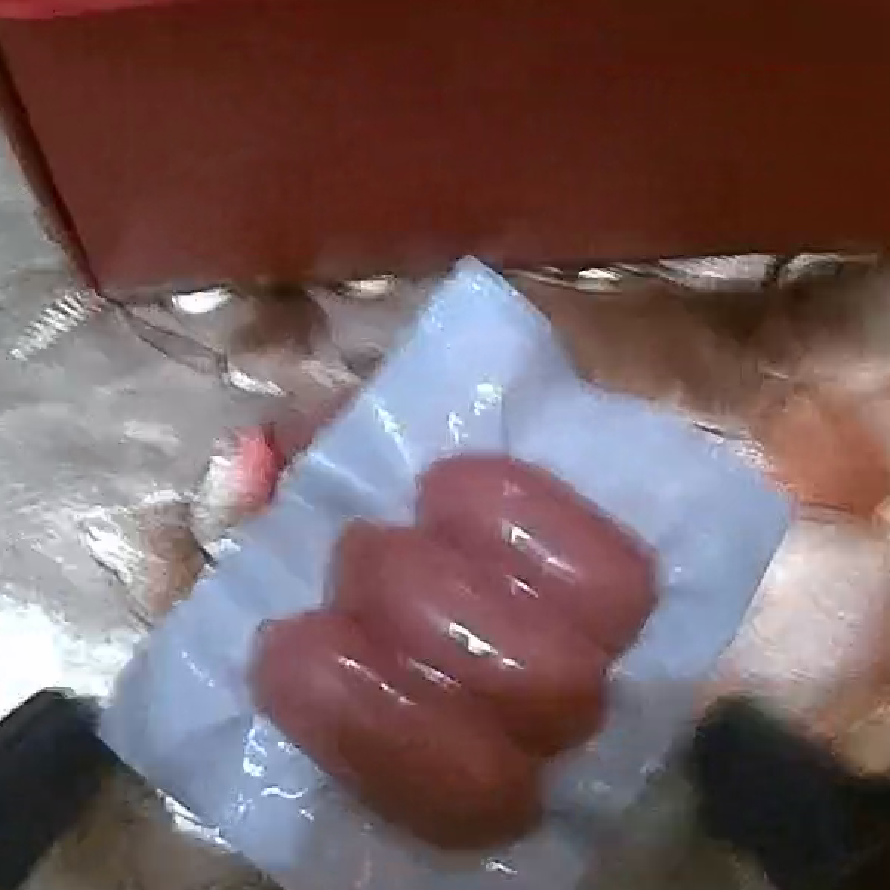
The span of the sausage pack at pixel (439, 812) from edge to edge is seven centimetres.
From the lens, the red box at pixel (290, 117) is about fifteen centimetres away.
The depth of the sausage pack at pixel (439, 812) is thirteen centimetres.
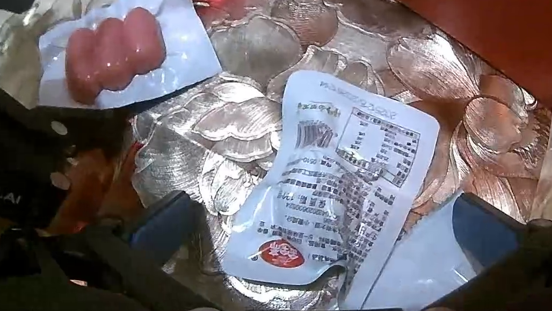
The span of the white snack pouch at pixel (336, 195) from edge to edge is five centimetres.
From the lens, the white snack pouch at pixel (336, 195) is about fourteen centimetres away.
